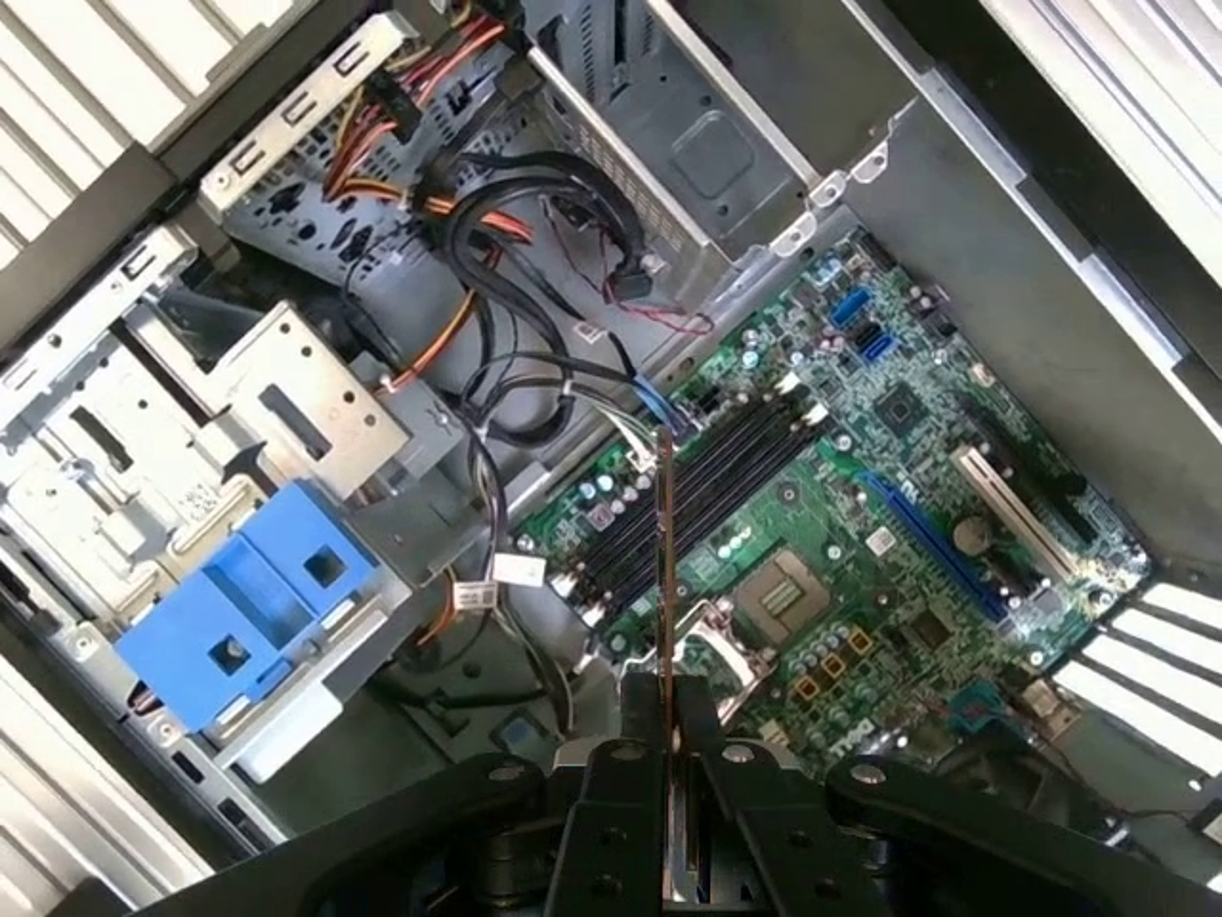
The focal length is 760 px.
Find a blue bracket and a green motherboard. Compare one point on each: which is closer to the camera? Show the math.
Blue bracket: pixel (214, 644), depth ≈ 24.1 cm
Green motherboard: pixel (913, 553), depth ≈ 39.6 cm
Compare the depths: 24.1 < 39.6
Answer: blue bracket
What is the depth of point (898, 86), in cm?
25.9
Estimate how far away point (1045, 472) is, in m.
0.391
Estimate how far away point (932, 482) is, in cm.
39.1
